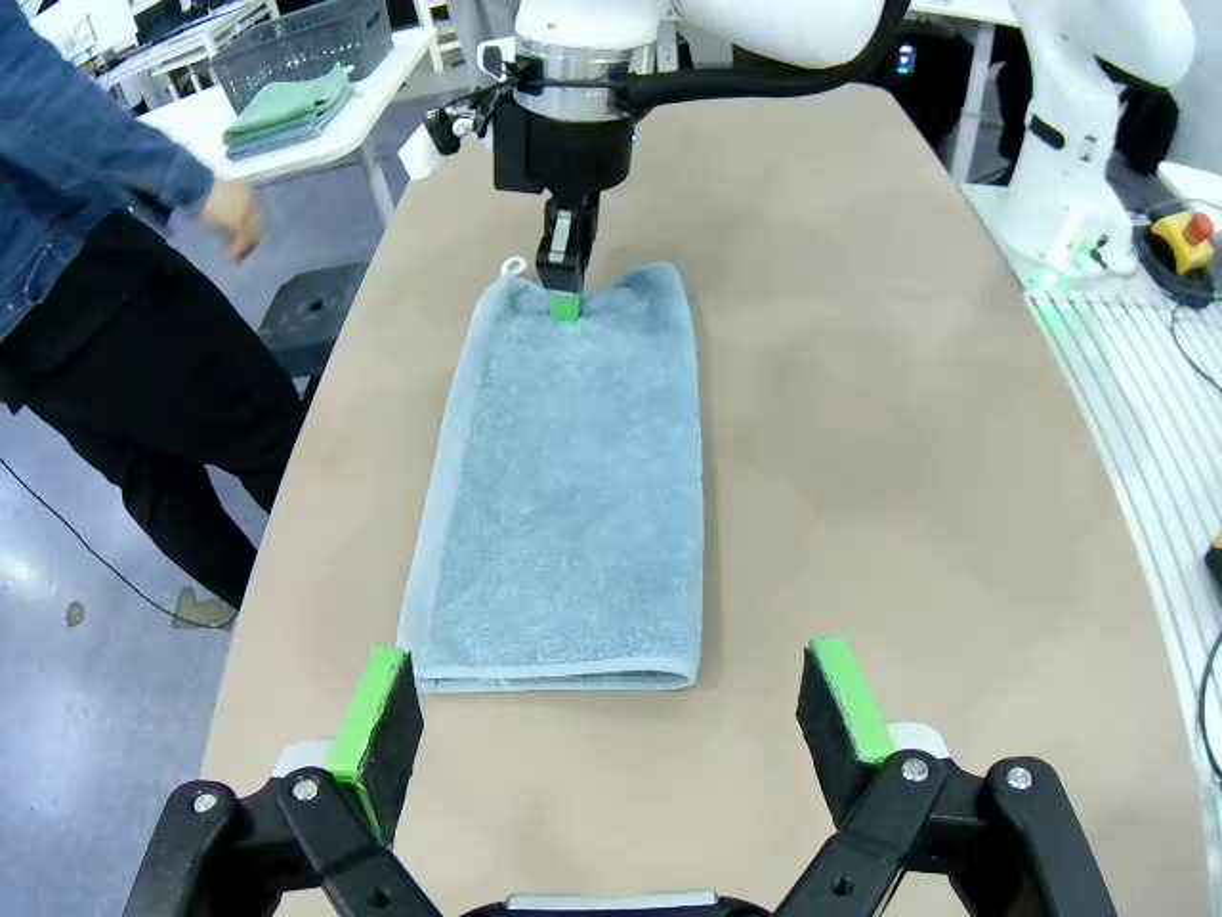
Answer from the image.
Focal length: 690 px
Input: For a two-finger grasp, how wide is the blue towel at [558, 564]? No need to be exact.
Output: roughly 18 cm
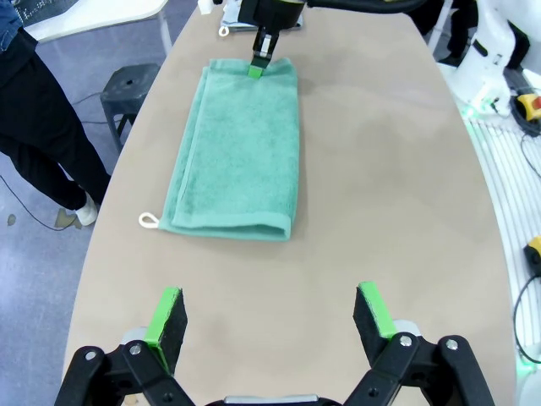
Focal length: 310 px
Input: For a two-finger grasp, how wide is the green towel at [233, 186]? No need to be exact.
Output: roughly 18 cm
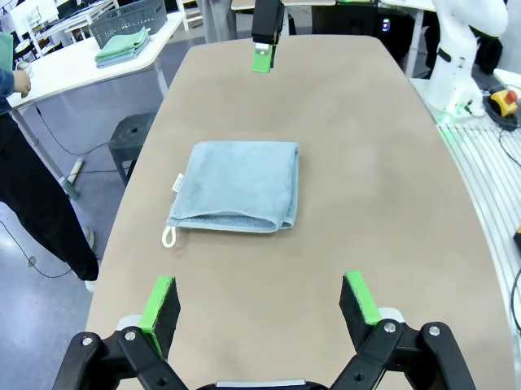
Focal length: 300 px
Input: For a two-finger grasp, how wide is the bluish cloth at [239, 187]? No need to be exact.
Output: roughly 19 cm
